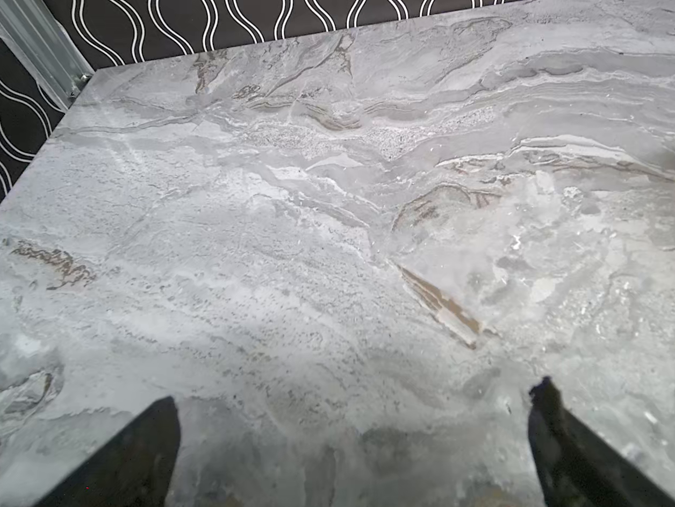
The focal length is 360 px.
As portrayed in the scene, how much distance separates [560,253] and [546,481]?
0.119 m

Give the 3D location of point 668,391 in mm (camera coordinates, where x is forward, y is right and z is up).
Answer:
(138, 130, -50)

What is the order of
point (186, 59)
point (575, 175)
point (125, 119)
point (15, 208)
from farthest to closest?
point (186, 59) → point (125, 119) → point (15, 208) → point (575, 175)

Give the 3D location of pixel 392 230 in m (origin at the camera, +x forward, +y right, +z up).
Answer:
(0.203, 0.032, 0.013)

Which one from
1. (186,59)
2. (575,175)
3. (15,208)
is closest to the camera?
(575,175)

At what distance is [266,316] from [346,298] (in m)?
0.041

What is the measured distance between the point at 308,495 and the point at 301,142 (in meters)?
0.198

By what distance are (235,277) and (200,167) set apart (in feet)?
0.333

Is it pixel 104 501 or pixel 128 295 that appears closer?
pixel 104 501

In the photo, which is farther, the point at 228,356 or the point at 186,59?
the point at 186,59

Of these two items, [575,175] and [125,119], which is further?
[125,119]

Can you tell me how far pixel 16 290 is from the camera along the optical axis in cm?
22.6

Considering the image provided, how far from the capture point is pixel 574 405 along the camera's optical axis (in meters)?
0.142

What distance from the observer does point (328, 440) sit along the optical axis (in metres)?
0.152

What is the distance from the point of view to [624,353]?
0.148m

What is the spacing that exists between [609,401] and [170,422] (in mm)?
155

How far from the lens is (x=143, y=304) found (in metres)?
0.205

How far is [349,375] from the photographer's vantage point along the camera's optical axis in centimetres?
16.5

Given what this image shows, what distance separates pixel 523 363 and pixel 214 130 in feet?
0.845

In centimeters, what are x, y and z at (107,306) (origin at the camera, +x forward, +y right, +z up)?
(20.9, -12.5, -2.6)

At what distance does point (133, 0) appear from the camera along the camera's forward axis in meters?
0.368

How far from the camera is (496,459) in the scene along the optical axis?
0.138 metres

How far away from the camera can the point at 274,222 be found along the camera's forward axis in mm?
221
